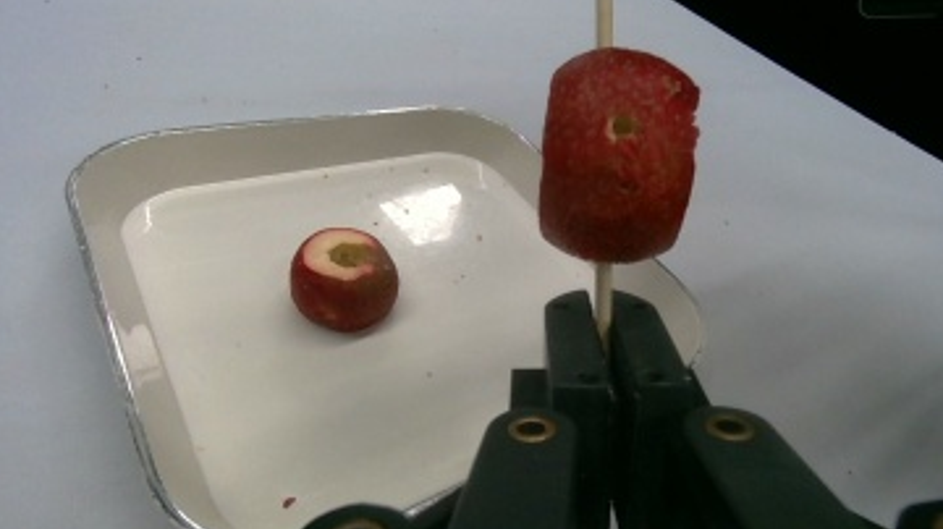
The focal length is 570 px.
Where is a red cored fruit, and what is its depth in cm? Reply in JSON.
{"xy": [624, 98], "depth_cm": 8.1}
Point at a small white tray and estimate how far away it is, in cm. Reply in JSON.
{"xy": [297, 420], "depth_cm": 13.8}
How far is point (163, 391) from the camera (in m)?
0.13
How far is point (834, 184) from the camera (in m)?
0.32
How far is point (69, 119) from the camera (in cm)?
20.2
